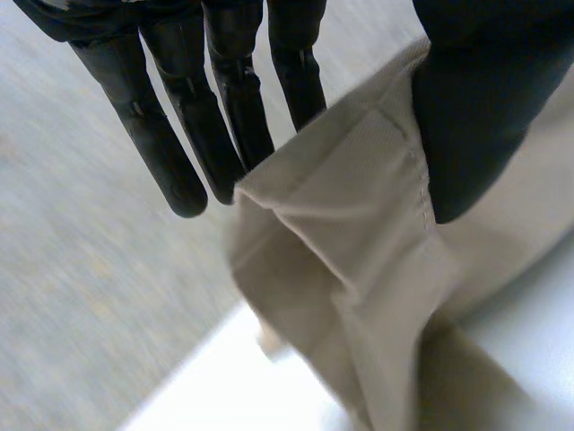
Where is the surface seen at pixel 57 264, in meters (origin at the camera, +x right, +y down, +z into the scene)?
(-0.327, 0.065, 0.496)

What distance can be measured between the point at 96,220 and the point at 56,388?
0.241 metres

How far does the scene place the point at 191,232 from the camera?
554 mm

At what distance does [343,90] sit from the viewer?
2.116 ft

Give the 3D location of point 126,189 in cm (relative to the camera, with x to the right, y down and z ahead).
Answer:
(-24.3, -4.3, 52.7)

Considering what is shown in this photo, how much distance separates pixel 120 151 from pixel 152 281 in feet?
0.662

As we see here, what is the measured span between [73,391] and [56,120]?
0.388m

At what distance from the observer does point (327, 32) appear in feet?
2.095

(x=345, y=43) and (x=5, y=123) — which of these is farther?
(x=345, y=43)

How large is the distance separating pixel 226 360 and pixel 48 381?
0.271 meters

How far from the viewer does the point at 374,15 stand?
67.1 cm

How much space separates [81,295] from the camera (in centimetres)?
50.3

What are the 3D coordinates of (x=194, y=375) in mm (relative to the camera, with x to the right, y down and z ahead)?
(-126, 212, 472)

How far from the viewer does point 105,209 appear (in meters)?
0.517

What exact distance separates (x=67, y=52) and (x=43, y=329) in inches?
15.73

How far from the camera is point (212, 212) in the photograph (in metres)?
0.564

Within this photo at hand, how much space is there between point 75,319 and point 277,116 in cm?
44.2

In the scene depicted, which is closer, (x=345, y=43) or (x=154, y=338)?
(x=154, y=338)

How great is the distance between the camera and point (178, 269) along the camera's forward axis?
54.6 centimetres

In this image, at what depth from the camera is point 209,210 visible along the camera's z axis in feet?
1.848

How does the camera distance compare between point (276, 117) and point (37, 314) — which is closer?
point (37, 314)
